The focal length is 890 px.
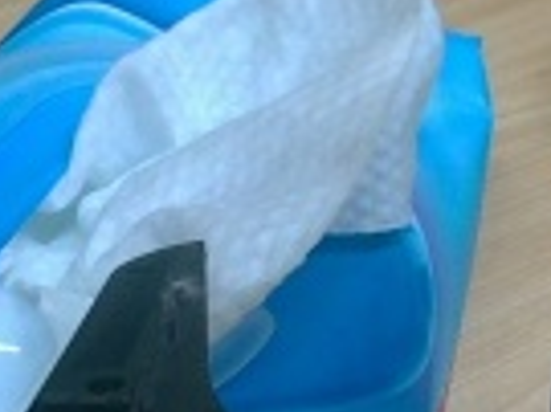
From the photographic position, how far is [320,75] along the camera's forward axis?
0.162 meters

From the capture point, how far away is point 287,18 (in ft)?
0.542

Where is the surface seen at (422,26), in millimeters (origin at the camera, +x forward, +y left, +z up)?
(148, -24, 29)

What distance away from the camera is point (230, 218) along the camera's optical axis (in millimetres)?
133

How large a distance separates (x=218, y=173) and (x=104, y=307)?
0.191 feet

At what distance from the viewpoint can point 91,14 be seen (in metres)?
0.212

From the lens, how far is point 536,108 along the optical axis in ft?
0.974

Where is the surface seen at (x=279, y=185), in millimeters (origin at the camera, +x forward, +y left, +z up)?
(139, -1, 3)

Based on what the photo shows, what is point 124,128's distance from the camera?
16.7 cm

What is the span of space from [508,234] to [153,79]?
0.129 meters

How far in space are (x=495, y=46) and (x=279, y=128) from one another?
0.657 ft

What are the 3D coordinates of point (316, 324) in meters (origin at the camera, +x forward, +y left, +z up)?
(0.155, -0.007, -0.021)

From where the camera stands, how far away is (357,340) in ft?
0.513

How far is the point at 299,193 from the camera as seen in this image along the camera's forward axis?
0.448 feet

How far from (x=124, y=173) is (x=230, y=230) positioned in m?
0.039

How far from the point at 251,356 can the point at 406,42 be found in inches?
2.27

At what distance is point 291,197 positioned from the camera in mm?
137
